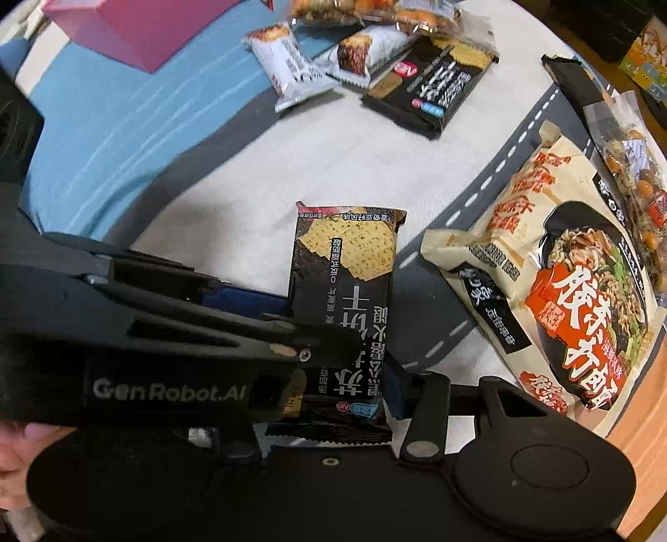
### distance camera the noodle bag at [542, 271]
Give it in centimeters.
11.6 centimeters

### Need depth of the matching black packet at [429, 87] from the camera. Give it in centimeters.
16.2 centimeters

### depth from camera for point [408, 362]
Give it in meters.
0.155 meters

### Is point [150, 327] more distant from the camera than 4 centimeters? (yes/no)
Yes

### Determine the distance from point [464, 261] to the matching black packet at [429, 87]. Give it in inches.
4.8 inches

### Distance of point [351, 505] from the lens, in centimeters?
4.3 centimeters

